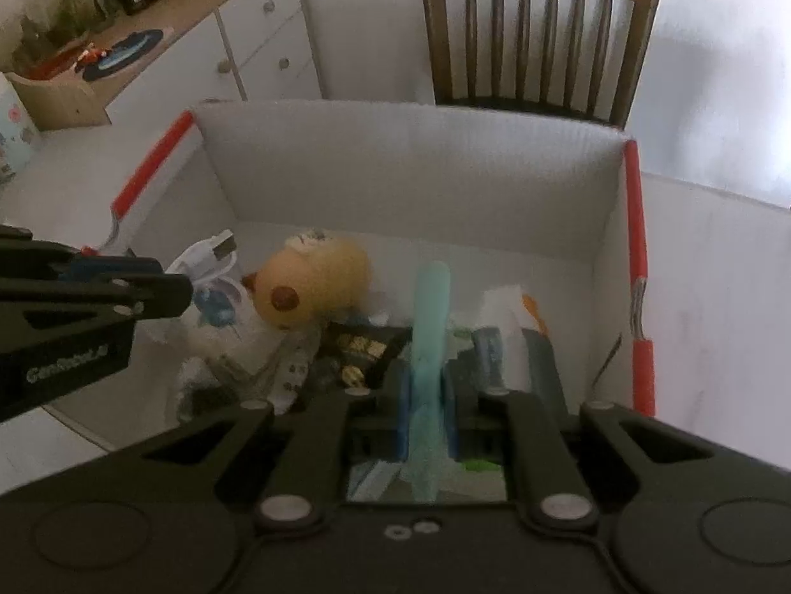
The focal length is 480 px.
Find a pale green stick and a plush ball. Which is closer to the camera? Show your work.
Pale green stick: at (429, 328), depth ≈ 14.5 cm
Plush ball: at (311, 285), depth ≈ 22.9 cm
Comparison: 14.5 < 22.9
Closer to the camera: pale green stick
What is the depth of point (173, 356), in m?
0.281
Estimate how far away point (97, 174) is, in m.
0.423
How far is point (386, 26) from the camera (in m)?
0.965
